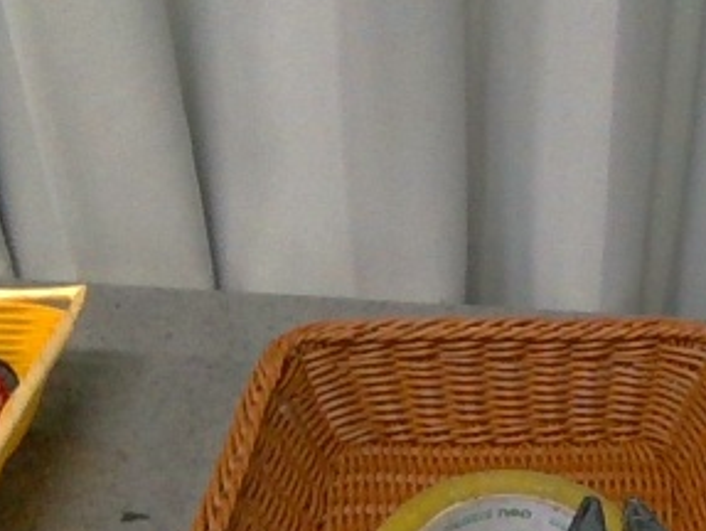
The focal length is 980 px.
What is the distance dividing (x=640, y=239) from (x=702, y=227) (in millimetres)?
44

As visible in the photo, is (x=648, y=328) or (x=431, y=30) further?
(x=431, y=30)

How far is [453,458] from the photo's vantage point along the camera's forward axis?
49.9 centimetres

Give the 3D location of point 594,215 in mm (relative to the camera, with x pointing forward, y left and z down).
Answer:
(598, -150, -32)

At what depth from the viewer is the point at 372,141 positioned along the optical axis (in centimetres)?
60.0

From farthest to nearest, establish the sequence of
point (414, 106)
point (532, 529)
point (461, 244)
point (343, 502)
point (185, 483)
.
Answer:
point (461, 244), point (414, 106), point (185, 483), point (343, 502), point (532, 529)

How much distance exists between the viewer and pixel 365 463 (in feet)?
1.654

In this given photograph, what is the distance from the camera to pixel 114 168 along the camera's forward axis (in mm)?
649

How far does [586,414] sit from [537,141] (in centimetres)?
17.6

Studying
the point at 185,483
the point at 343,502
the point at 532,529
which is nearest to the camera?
the point at 532,529

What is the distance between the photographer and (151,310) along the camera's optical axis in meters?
0.680

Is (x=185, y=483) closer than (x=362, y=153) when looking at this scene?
Yes

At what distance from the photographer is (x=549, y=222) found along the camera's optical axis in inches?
24.19

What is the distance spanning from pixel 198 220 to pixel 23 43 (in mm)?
149

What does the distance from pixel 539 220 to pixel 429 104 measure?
0.342 feet

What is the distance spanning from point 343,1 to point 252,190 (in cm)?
15.2

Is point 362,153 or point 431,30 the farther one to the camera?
point 362,153

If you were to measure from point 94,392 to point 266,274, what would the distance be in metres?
0.145

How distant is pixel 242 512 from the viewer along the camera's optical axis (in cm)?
42.1

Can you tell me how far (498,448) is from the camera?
19.84 inches

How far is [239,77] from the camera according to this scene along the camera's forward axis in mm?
617

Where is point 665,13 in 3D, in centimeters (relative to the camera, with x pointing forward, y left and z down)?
(54.8, -17.9, -14.5)

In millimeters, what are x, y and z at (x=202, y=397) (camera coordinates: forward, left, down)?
(588, 85, 77)
